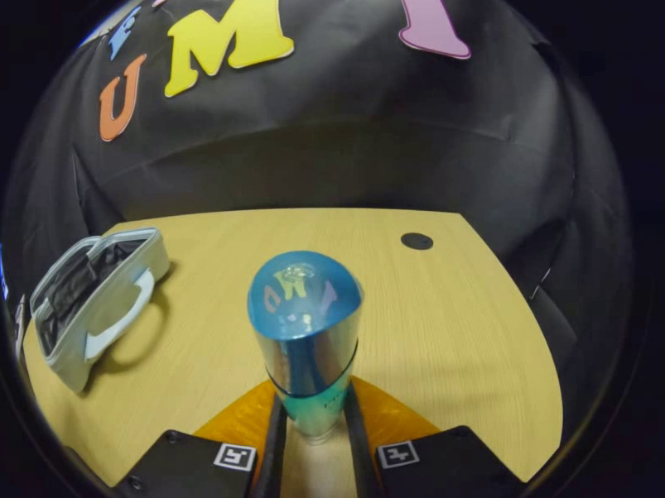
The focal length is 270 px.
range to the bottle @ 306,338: 64 millimetres
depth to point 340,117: 527 millimetres
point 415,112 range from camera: 504 millimetres
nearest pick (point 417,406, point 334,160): point 417,406
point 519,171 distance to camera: 541 millimetres
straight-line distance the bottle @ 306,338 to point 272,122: 605 millimetres
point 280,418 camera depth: 92 millimetres
